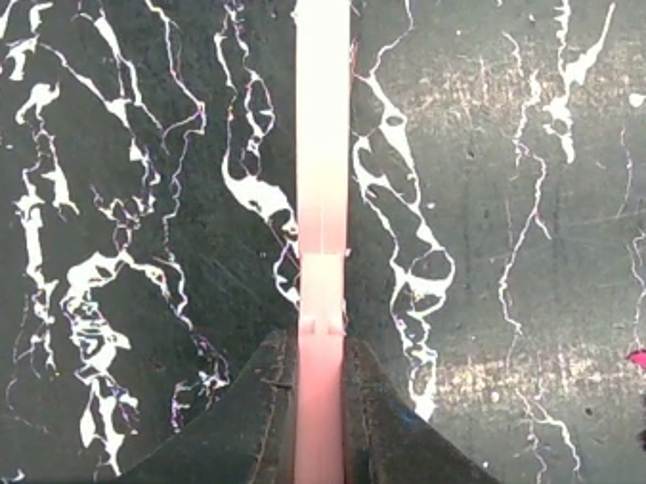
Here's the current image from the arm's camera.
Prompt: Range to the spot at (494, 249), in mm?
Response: roughly 308 mm

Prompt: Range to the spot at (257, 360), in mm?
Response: roughly 126 mm

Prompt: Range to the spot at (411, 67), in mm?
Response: roughly 308 mm

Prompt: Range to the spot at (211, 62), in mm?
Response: roughly 315 mm

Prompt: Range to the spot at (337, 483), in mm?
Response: roughly 111 mm

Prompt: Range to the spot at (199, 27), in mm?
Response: roughly 315 mm

